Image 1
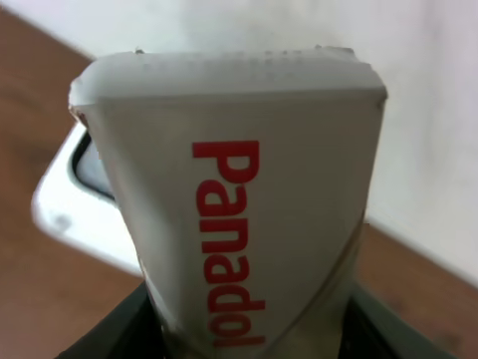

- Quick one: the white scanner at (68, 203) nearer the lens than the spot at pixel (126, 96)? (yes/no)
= no
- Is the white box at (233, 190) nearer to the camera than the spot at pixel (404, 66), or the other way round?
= white box at (233, 190)
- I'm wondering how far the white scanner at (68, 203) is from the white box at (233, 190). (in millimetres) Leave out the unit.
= 157
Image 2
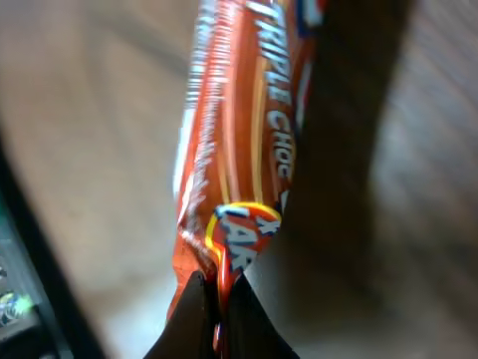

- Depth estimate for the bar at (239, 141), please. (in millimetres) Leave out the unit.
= 79
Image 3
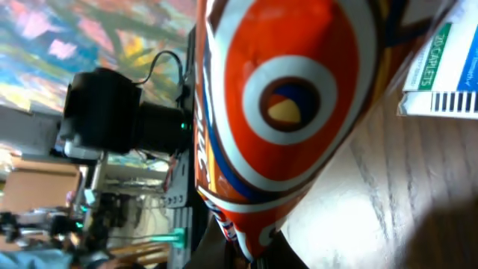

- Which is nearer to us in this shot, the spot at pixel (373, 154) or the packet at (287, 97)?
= packet at (287, 97)
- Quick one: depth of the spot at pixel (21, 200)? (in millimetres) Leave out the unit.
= 2470
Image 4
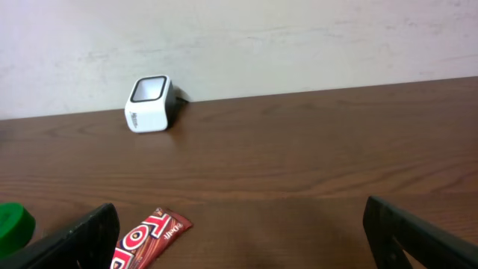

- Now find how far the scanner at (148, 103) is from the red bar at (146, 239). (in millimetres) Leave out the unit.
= 289
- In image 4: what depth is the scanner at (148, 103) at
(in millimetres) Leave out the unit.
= 478
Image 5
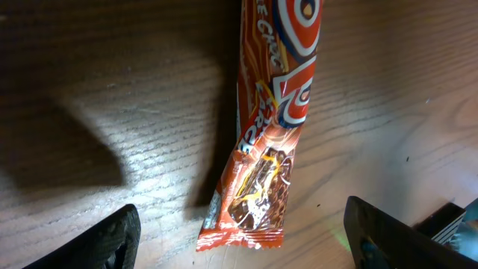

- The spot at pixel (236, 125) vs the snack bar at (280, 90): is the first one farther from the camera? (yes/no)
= yes
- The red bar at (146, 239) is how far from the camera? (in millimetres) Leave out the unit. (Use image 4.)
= 261
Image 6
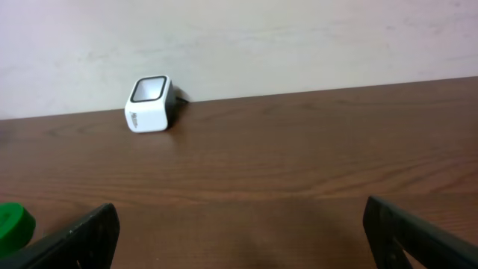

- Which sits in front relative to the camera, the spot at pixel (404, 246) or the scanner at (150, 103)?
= spot at pixel (404, 246)
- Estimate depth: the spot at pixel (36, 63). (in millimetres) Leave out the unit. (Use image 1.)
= 266
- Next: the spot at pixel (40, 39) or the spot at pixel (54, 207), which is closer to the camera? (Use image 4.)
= spot at pixel (54, 207)
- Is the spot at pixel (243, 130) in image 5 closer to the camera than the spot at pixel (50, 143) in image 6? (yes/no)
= yes
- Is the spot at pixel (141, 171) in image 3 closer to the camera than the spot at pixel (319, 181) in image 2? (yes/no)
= no
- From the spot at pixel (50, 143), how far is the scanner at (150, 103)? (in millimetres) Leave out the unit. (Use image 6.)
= 256
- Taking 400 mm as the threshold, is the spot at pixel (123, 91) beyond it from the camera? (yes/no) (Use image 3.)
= no
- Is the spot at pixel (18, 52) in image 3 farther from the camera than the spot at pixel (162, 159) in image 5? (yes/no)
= yes
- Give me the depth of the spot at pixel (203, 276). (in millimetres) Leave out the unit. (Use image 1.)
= 66
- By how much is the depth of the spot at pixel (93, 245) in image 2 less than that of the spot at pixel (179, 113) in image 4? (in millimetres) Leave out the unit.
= 367
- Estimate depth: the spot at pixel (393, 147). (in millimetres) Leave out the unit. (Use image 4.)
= 365
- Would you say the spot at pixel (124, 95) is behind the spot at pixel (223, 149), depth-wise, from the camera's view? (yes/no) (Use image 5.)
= no
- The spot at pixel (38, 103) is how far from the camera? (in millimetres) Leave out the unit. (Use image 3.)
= 1449
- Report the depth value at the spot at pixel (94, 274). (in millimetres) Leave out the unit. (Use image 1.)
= 231
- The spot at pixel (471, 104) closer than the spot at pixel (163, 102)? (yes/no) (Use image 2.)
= yes
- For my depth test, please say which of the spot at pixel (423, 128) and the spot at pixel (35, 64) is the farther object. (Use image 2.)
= spot at pixel (35, 64)
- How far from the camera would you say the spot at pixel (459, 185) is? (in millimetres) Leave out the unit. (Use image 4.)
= 291
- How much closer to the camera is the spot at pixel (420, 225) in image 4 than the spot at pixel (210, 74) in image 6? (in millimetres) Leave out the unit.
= 500
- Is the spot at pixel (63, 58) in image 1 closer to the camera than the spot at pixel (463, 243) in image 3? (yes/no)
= no
